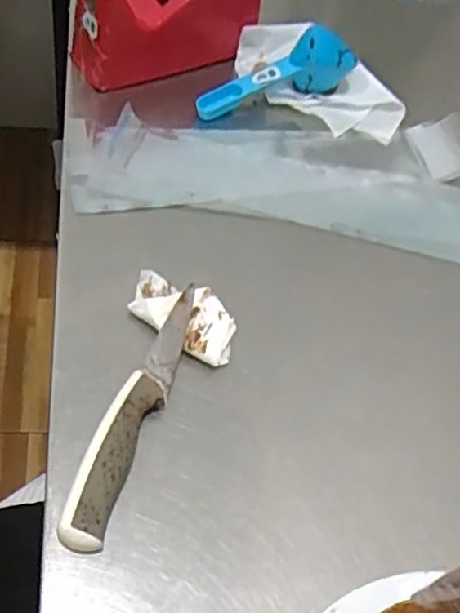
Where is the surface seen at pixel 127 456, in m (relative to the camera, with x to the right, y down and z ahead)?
(-0.058, 0.086, 0.343)

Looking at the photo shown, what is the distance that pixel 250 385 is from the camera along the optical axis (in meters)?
0.410

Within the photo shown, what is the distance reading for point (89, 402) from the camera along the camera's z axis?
0.381 metres

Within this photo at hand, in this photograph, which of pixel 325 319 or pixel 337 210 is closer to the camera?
pixel 325 319

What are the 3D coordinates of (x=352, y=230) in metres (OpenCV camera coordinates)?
(0.089, -0.052, 0.521)

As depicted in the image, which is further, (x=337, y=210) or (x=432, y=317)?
(x=337, y=210)

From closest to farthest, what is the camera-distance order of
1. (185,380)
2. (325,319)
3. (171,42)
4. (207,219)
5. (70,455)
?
(70,455)
(185,380)
(325,319)
(207,219)
(171,42)

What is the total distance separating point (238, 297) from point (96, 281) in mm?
100

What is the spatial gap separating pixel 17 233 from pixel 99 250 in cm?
104.4

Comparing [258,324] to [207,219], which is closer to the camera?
[258,324]

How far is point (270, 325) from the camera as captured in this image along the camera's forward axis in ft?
1.432

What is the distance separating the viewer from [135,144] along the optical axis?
0.526m

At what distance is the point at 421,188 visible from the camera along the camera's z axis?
22.14 inches

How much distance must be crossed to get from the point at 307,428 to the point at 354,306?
0.331ft

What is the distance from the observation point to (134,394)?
36.9cm

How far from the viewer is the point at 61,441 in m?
0.358

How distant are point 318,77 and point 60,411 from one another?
0.380 meters

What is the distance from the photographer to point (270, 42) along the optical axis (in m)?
0.629

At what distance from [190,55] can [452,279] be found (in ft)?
0.971

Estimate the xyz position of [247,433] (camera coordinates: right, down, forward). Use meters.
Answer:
(0.010, 0.081, 0.393)

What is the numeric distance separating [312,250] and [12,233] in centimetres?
108.4

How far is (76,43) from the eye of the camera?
56.1cm

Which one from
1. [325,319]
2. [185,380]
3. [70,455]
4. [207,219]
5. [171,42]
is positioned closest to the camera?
[70,455]
